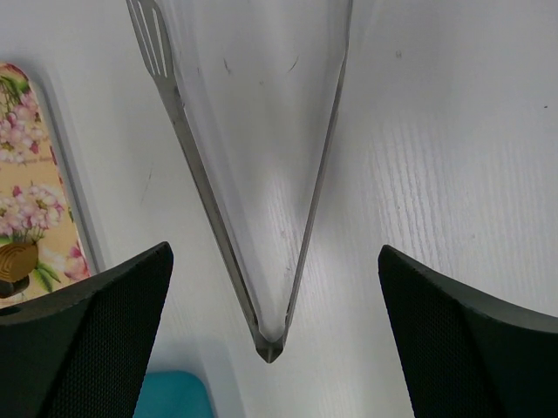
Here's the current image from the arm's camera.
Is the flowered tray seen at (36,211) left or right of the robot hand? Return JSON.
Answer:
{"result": "left"}
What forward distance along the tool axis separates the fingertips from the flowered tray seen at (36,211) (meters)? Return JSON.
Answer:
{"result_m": 0.092}
